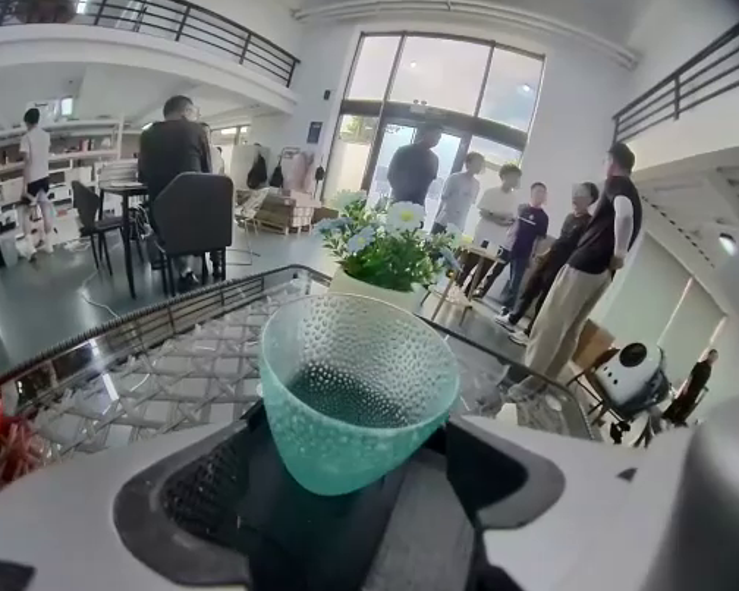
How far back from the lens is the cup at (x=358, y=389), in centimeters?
9.7
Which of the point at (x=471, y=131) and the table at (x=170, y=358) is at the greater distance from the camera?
point at (x=471, y=131)
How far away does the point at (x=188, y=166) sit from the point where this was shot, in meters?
0.832
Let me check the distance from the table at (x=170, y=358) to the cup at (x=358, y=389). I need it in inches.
8.7
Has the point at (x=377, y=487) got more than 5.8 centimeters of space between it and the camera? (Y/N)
Y
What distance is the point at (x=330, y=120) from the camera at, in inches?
141.5
